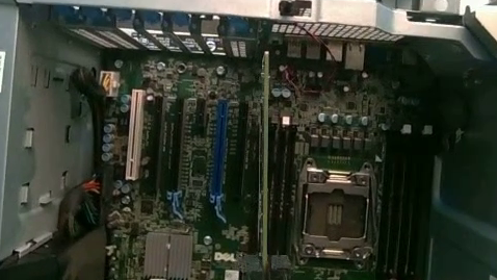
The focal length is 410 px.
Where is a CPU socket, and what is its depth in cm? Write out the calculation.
Position in the image: (334, 198)
Edge pixels: (334, 171), (334, 258)
Apparent size = 258 - 171 = 87 px
Physical size ≈ 8.4 cm
Distance from the camera = focal length × physical size / apparent size = 410 × 8.4 / 87 = 39.6 cm
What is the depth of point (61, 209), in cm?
33.2
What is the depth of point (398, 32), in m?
0.27
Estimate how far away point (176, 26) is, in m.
0.29
